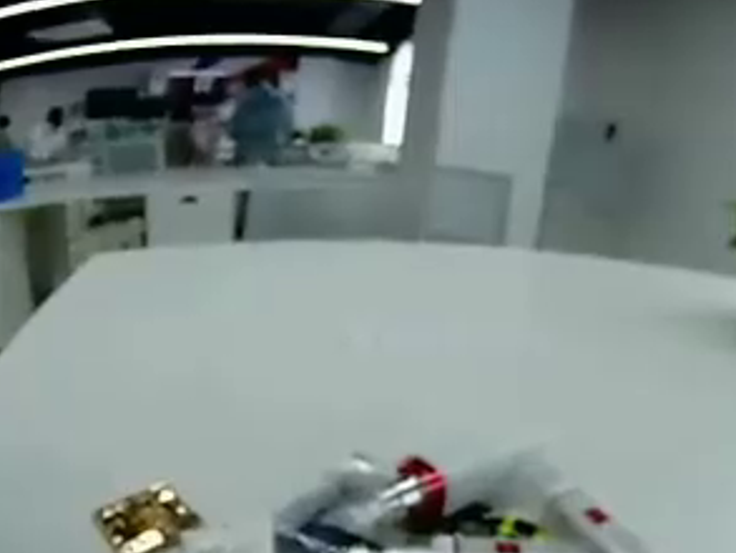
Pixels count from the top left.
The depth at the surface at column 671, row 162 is 8.5 ft.
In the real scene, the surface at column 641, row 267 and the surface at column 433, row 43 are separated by 6.4 ft, point to point.
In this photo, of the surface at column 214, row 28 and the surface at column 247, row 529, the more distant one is the surface at column 214, row 28.
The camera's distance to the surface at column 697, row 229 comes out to 8.0 ft.
